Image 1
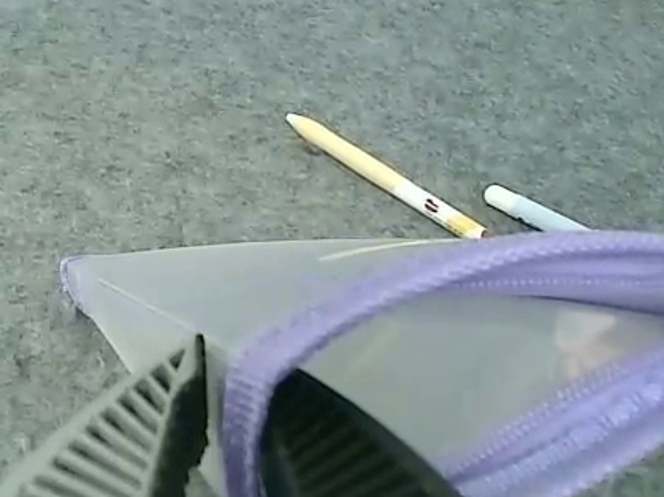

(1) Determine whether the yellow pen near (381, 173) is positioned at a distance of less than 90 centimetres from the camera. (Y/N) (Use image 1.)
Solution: Y
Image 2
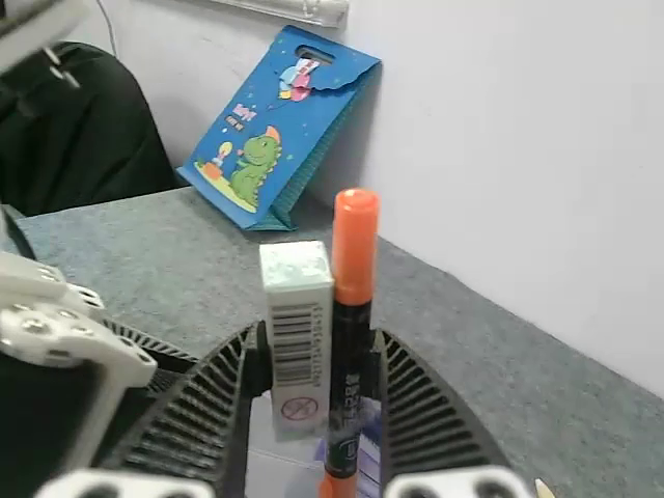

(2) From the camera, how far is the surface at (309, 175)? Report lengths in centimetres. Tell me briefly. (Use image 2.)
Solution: The surface at (309, 175) sits 59.9 centimetres from the camera.
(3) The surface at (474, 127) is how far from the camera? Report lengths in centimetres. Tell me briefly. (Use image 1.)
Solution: The surface at (474, 127) lies at roughly 43.1 centimetres from the camera.
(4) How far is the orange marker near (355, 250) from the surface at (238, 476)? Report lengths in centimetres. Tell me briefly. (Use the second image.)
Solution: Going straight from the orange marker near (355, 250) to the surface at (238, 476) covers 5.2 centimetres.
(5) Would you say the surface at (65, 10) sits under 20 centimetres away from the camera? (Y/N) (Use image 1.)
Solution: N
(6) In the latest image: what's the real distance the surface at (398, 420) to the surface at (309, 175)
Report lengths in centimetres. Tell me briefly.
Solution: The surface at (398, 420) and the surface at (309, 175) are 52.6 centimetres apart.
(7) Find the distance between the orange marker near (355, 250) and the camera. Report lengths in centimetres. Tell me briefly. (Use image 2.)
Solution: The orange marker near (355, 250) is at a depth of 10.8 centimetres.
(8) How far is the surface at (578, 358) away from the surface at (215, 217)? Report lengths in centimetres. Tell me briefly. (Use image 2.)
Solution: The surface at (578, 358) and the surface at (215, 217) are 45.6 centimetres apart.
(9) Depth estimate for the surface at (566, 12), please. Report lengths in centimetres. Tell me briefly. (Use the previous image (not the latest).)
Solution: The distance from the camera to the surface at (566, 12) is 53.0 centimetres.
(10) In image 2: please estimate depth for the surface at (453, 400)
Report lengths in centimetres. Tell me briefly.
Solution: The depth of the surface at (453, 400) is 9.5 centimetres.
